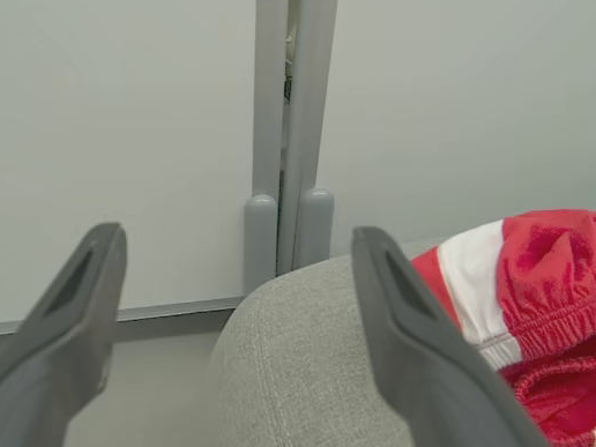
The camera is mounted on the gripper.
Out of the spot at (417, 319) and the spot at (320, 166), which is closer in? Answer in a sentence. That would be the spot at (417, 319).
Out of the spot at (194, 199) and the spot at (332, 278), which one is the farther away? Answer in a sentence. The spot at (194, 199) lies farther out.
camera to the spot at (328, 50) distance pls
Tell me briefly. 610 mm or so.
What's the depth of the spot at (132, 151) in this frame? Tell me briefly. 617 mm from the camera.
Say whether the spot at (225, 138) is located less than 300 mm from the camera that shot this. True or false? false
